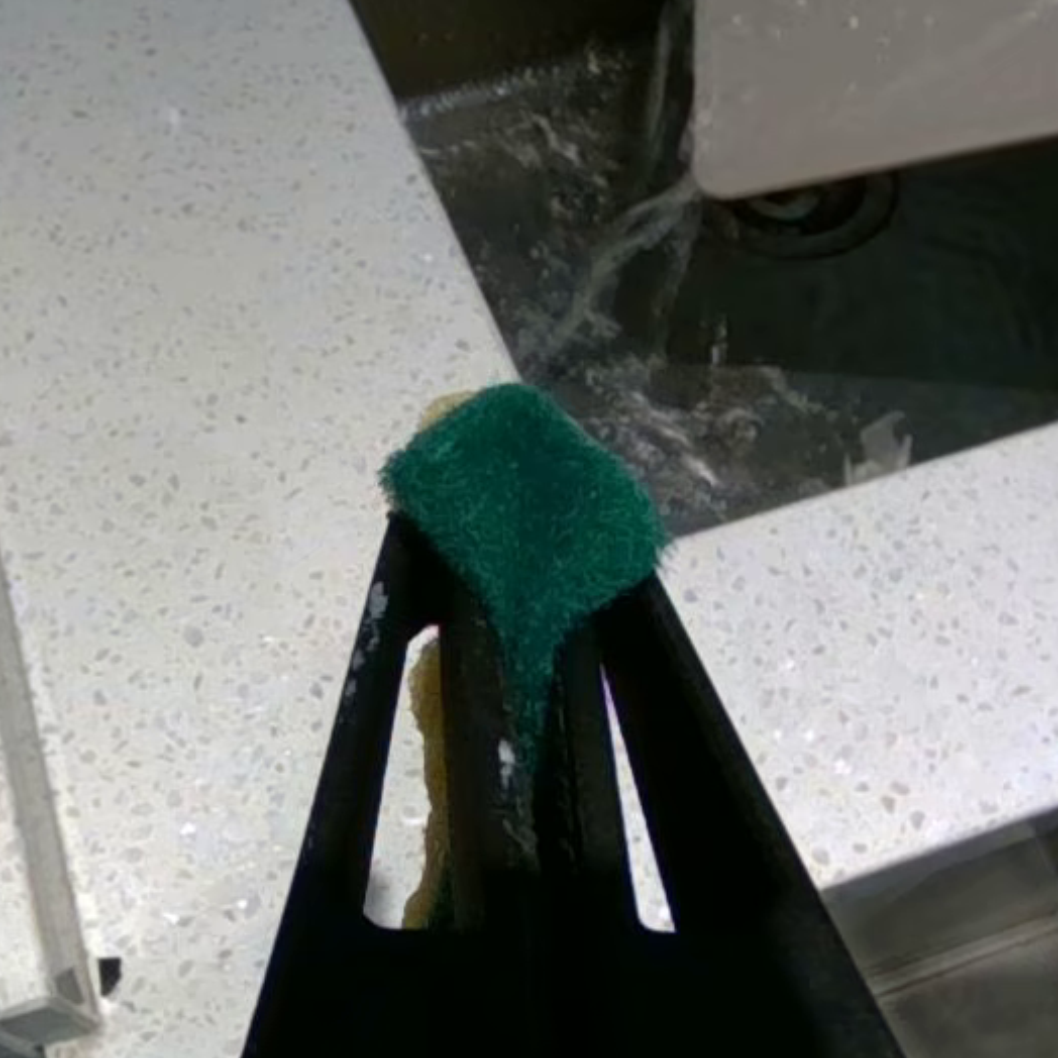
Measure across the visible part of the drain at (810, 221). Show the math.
Real span ≈ 9.1 cm
Opposite edges: (729, 236), (892, 207)
Span in pixels = √((892 − 729)² + (236 − 207)²) = 166 px
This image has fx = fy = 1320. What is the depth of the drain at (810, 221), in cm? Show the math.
Depth = focal length × real span ÷ span in pixels = 1320 × 9.1 ÷ 166 = 72.4 cm
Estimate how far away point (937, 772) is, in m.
0.32
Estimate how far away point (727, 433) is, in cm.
63.2
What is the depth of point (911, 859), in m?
0.31
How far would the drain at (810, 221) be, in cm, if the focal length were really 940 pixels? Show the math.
Depth = focal length × real span ÷ span in pixels = 940 × 9.1 ÷ 166 = 51.5 cm
